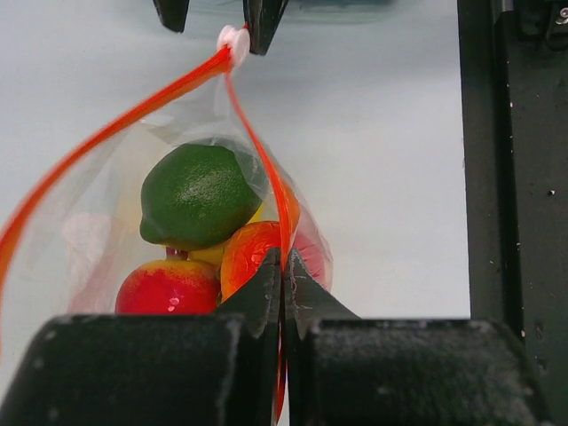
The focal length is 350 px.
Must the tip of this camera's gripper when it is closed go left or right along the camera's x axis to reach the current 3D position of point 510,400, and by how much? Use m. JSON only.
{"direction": "right", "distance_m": 0.021}

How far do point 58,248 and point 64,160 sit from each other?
0.340ft

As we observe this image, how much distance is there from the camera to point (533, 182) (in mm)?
314

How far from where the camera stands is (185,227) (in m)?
0.201

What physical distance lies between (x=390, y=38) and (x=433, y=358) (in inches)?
15.67

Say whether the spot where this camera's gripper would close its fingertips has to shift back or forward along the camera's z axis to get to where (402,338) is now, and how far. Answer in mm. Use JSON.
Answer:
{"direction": "back", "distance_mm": 116}

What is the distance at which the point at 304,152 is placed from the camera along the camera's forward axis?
0.357 m

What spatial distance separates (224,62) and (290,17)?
0.272 m

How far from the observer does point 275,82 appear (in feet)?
1.230

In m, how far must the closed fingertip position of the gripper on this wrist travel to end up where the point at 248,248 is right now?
0.048

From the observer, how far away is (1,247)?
39.9 cm

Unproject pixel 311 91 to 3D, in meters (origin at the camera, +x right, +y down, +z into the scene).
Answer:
(0.026, -0.131, 0.367)

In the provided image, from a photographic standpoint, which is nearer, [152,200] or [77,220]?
[152,200]

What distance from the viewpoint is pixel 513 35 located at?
1.111 feet

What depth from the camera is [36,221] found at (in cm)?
39.9

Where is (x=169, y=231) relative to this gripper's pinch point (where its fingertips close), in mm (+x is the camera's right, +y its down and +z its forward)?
(-67, -9, 55)

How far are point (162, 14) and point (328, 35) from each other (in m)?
0.239

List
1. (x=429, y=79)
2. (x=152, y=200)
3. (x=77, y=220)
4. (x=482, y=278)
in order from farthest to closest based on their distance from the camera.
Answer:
1. (x=77, y=220)
2. (x=429, y=79)
3. (x=482, y=278)
4. (x=152, y=200)

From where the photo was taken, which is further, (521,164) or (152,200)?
(521,164)

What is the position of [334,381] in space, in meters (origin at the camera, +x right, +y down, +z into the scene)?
(0.004, 0.015, 0.031)

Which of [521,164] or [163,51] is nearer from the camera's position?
[521,164]

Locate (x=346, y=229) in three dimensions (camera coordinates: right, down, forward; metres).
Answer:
(0.058, 0.013, 0.338)

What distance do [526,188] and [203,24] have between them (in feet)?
1.257

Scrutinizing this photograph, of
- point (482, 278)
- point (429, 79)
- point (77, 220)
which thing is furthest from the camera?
point (77, 220)

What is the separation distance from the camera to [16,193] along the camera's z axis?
1.330 ft

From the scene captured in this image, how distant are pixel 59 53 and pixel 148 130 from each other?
168 millimetres

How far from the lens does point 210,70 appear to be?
0.162 meters
